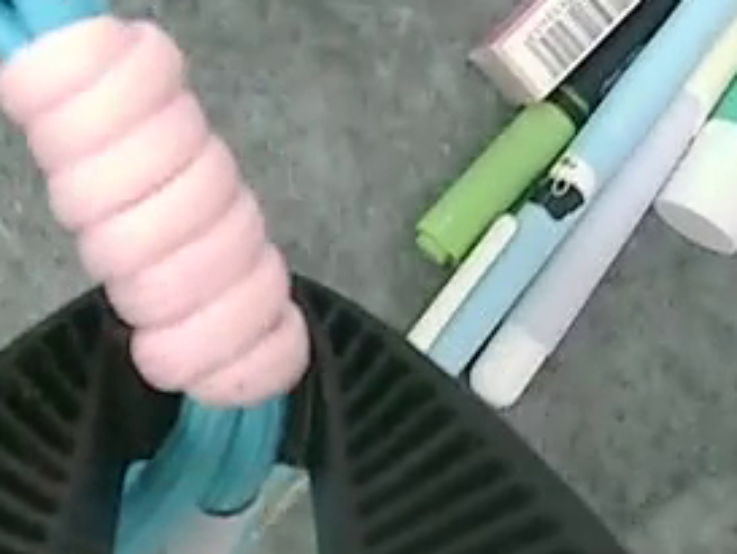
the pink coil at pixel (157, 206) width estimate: 1.6 cm
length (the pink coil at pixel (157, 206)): 3.8 cm
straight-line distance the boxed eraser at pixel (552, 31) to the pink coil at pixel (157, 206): 16.5 cm
